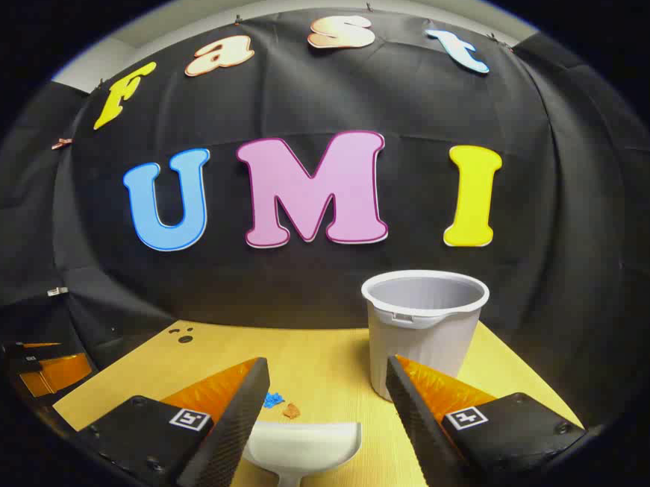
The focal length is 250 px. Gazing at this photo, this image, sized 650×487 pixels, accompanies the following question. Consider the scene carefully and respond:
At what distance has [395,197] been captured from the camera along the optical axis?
555mm

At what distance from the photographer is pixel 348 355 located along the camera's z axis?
535mm

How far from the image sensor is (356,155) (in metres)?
0.52

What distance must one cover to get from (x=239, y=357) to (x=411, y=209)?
60.9 cm

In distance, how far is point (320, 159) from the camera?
1.698 feet

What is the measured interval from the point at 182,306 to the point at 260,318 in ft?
0.87

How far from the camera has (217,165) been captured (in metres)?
0.52

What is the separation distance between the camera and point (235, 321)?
25.65 inches

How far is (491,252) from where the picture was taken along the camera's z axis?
1.885 feet

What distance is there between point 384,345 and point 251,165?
50.5 centimetres

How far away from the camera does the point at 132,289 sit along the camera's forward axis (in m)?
0.60

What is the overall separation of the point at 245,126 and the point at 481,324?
903mm

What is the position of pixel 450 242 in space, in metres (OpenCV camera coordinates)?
(0.332, -0.009, 0.573)

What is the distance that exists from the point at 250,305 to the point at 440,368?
519mm

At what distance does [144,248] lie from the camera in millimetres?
564

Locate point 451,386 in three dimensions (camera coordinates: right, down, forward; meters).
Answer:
(0.065, 0.082, 0.089)

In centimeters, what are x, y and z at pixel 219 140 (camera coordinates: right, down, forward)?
(-26.2, -29.6, 50.6)

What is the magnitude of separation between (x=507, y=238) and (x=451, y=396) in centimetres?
69.0
